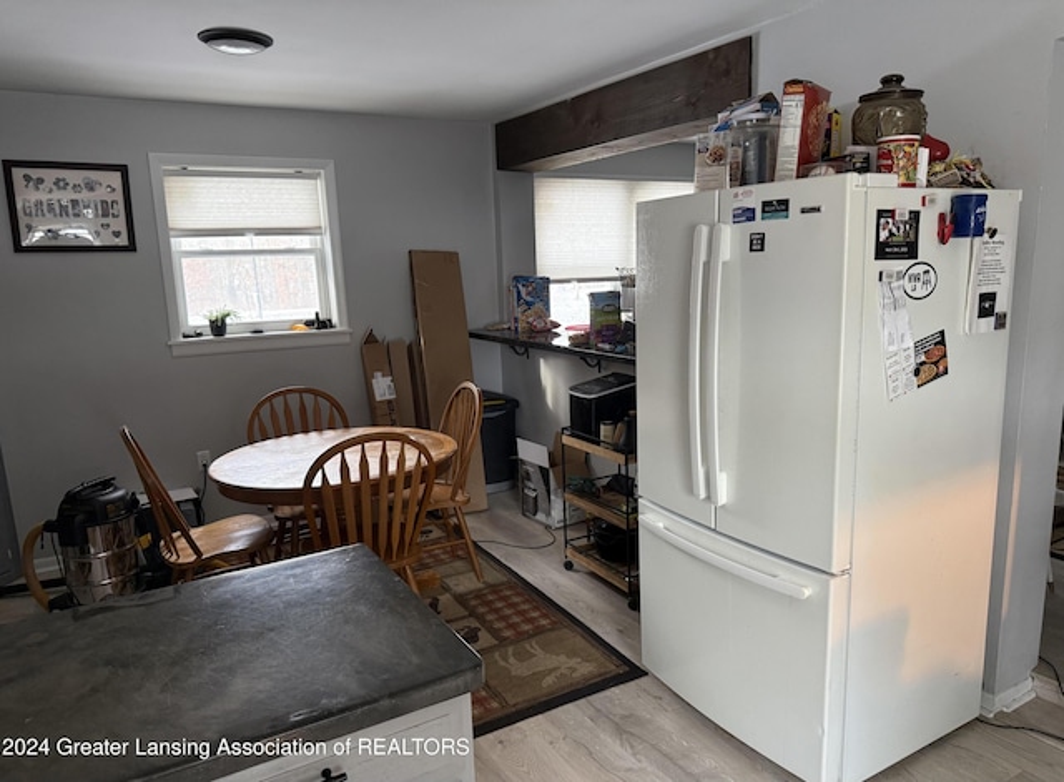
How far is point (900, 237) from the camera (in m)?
1.725
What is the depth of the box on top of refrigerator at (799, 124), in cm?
188.4
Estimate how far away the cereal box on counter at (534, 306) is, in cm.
436.3
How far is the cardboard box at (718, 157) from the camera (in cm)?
210.0
